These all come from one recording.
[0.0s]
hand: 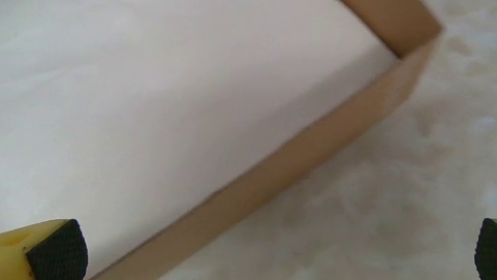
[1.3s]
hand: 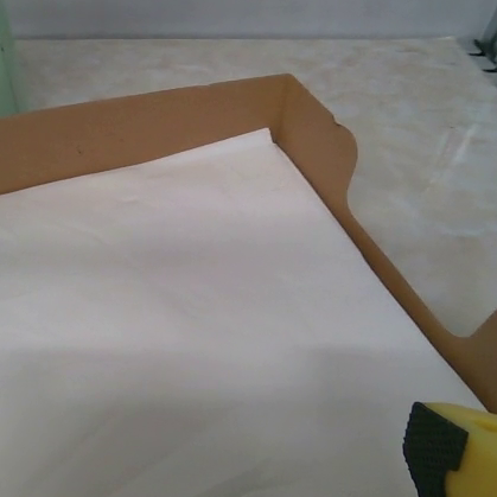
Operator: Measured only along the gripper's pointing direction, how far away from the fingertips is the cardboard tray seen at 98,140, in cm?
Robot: 15.6 cm.
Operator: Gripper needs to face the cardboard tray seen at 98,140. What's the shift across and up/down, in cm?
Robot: Left 4.0 cm, then up 2.3 cm.
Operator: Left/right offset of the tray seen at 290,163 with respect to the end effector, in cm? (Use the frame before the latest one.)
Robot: Right 0.4 cm.
